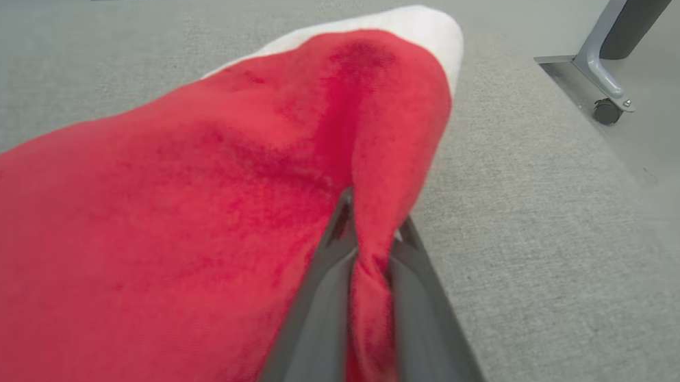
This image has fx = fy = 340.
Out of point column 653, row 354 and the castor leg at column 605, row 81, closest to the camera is point column 653, row 354.
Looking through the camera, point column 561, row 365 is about 13.3 centimeters away.
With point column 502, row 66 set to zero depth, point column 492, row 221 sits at -8.8 centimeters.
